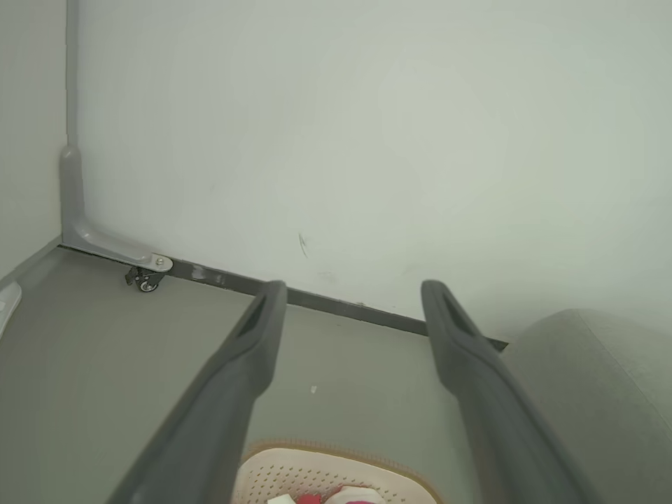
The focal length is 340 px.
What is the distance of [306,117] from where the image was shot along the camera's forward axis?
62.1 centimetres

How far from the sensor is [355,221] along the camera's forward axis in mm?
743

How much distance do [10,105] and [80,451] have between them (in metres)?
0.482

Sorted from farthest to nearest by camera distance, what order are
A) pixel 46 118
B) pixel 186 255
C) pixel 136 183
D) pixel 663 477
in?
1. pixel 186 255
2. pixel 136 183
3. pixel 46 118
4. pixel 663 477

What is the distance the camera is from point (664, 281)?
84.2 cm

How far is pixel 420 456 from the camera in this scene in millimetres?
648

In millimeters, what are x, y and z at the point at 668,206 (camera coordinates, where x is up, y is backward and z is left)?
(102, -711, -759)

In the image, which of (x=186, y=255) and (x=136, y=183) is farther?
(x=186, y=255)

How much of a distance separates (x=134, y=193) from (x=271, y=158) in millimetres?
285

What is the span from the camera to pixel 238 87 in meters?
0.593

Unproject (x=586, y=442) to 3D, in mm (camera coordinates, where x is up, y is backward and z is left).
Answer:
(-293, -495, -382)

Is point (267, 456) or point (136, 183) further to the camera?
point (136, 183)

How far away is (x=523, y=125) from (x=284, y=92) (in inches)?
17.62

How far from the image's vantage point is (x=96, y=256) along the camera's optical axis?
0.778m

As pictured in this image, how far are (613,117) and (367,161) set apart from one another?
481 mm

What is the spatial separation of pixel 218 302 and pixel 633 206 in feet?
3.142

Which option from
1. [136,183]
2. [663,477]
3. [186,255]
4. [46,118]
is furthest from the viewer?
[186,255]

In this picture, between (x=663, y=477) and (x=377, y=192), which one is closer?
(x=663, y=477)

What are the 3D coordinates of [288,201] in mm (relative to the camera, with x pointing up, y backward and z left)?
(103, -716, 97)

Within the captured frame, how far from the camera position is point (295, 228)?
753 mm

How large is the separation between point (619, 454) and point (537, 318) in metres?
0.504

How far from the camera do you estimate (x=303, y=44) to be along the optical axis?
0.555 m

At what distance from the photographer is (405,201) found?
0.717 metres
